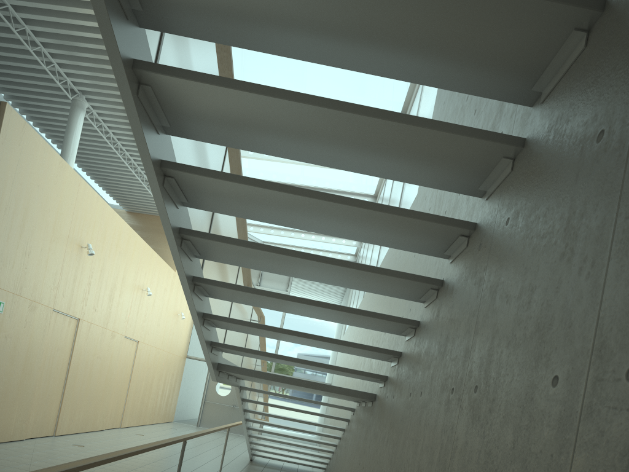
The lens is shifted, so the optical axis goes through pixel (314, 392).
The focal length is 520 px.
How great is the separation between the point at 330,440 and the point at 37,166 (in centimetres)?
688

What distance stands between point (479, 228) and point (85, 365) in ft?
28.2

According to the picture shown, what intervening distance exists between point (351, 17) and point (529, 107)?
2.57 ft

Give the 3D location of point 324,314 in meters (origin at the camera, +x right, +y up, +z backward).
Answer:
(0.07, 0.54, -3.65)

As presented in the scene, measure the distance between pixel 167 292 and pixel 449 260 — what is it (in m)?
11.6

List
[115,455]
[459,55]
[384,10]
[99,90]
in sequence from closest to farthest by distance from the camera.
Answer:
[384,10] < [459,55] < [115,455] < [99,90]

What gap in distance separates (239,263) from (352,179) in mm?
8588

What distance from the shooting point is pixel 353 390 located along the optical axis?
489 centimetres

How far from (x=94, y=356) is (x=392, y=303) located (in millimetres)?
6807

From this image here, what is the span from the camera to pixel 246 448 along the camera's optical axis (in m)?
13.0

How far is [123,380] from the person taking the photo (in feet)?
38.1

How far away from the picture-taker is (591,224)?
132cm

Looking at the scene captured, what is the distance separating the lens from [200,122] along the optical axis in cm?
227

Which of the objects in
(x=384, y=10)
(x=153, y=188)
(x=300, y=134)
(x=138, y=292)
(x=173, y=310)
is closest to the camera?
(x=384, y=10)

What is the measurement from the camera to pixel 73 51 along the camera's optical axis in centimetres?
680

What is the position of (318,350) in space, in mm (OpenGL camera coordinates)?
(128, 1336, -16743)

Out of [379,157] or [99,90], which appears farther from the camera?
[99,90]

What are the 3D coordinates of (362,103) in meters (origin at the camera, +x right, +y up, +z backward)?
(0.75, 4.46, -8.07)

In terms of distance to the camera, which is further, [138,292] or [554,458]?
[138,292]

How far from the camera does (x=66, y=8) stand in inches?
235

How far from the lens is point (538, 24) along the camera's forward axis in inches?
62.6

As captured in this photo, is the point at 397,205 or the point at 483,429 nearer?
the point at 483,429

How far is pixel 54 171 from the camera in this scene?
23.8ft
